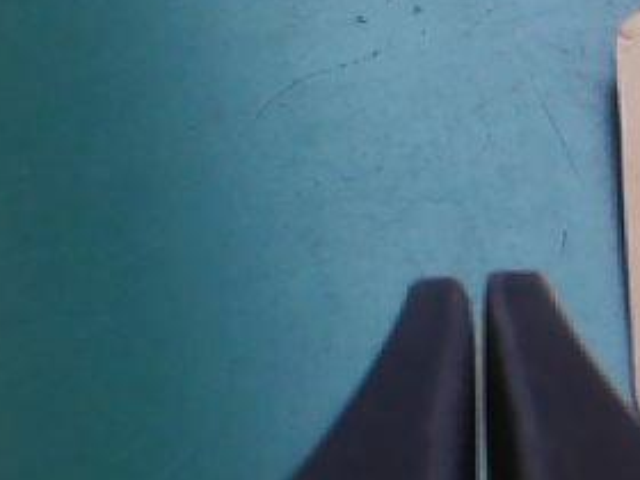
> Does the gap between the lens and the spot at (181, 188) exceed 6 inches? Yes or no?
yes
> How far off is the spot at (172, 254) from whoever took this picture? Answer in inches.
approx. 11 inches
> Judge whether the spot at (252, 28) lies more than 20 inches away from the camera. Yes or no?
no
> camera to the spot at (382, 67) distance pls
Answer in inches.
approx. 12 inches
